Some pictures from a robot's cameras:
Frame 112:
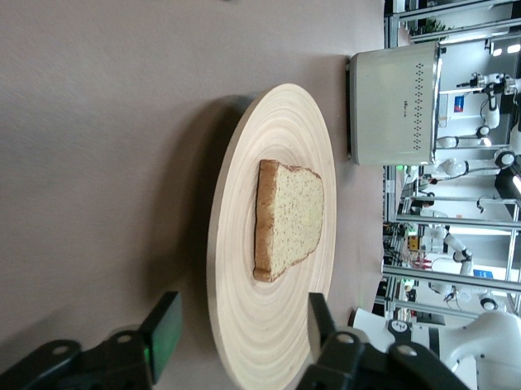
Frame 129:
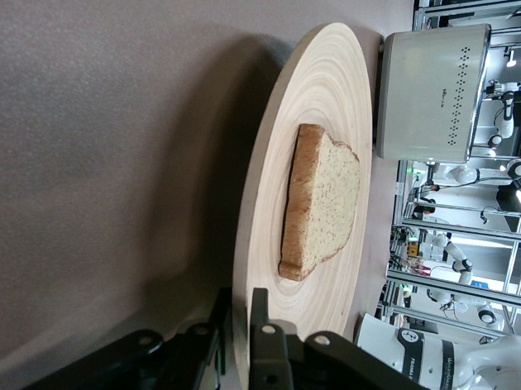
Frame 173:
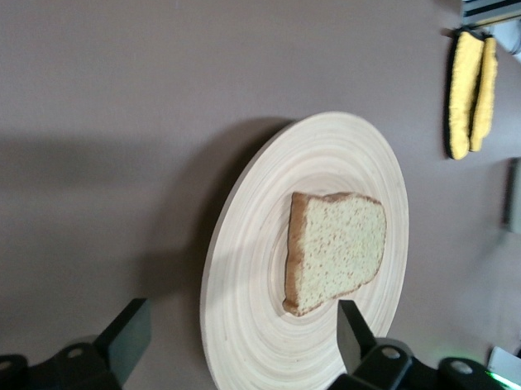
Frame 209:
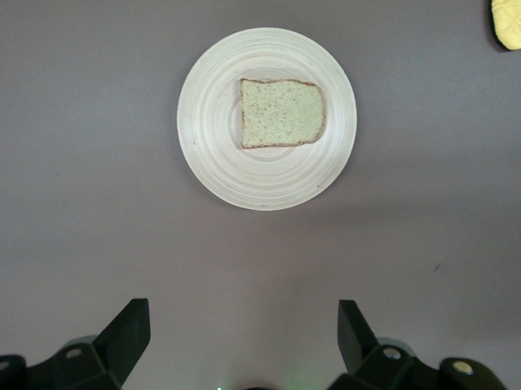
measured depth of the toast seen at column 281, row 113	0.548 m
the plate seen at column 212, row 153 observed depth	0.568 m
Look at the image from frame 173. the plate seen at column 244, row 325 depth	0.266 m
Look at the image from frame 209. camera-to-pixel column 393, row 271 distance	0.636 m
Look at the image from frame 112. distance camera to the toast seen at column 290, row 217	0.339 m
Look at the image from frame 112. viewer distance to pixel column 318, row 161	0.416 m
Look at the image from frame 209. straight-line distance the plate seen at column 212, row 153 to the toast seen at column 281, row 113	0.139 m
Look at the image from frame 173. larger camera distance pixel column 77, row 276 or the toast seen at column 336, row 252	the toast seen at column 336, row 252
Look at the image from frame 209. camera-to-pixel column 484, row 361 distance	0.678 m
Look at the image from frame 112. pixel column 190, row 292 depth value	0.252 m
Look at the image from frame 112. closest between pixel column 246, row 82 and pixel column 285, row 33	pixel column 246, row 82
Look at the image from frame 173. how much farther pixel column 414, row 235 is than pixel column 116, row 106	0.337 m
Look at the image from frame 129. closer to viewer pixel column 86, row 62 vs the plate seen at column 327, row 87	pixel column 86, row 62
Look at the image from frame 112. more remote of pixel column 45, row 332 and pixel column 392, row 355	pixel column 45, row 332
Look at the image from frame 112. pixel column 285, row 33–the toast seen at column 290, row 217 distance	0.232 m
